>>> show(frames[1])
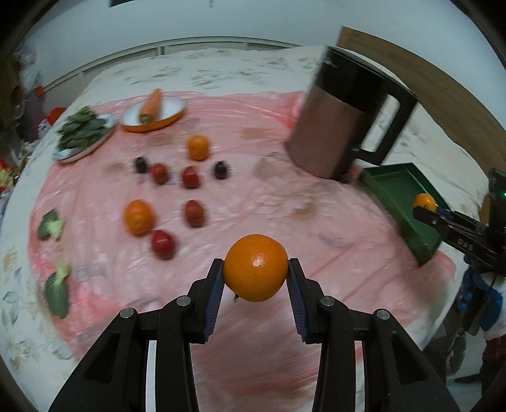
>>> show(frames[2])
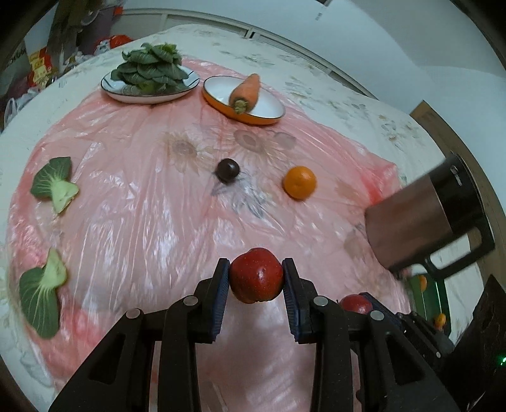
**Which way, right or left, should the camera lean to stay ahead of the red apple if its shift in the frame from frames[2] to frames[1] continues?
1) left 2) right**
1)

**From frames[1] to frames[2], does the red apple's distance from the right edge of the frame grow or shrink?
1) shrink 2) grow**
1)

